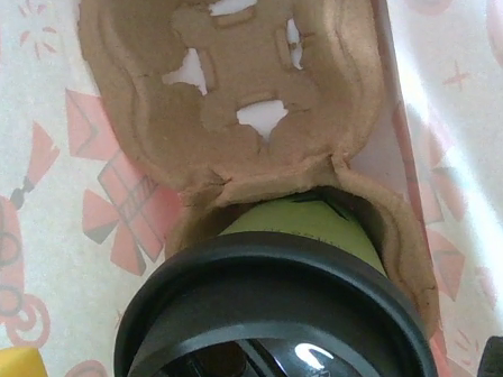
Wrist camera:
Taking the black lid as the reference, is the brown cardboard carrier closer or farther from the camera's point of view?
farther
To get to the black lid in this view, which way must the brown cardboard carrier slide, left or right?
right
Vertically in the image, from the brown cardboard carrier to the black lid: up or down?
down
